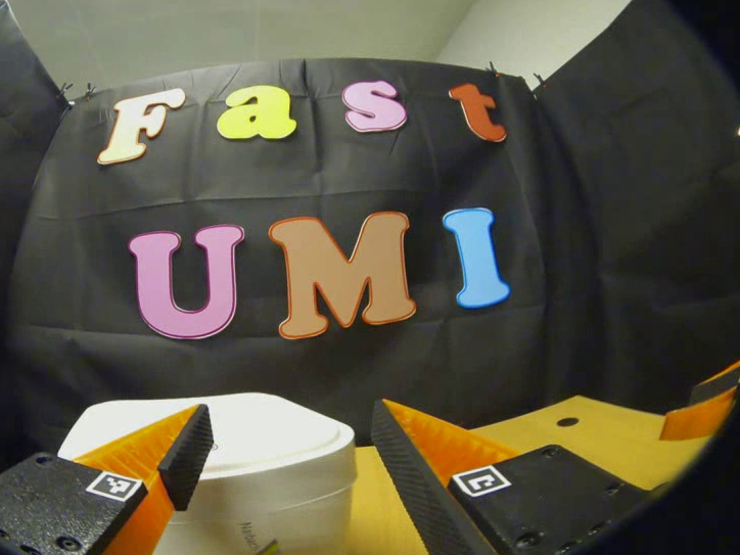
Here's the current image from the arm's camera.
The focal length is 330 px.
**Is the spot at pixel (187, 56) more remote from the camera than the bin @ (253, 496)? Write 1 for yes and 0 for no.**
1

**How far does the camera sit from the spot at pixel (400, 235)? [metres]**
0.78 m

**From this vantage point, how far off is the spot at pixel (170, 133)? [metres]**
0.70 m

**quick check: the spot at pixel (195, 75) or the spot at pixel (143, 293) closer to cam?**
the spot at pixel (143, 293)

**How far does the camera sit from the spot at pixel (81, 412)? [metres]**
0.52 m

**Tell me how far into the scene the spot at pixel (223, 160) sits, measured from the camera. [metres]**
0.72 m

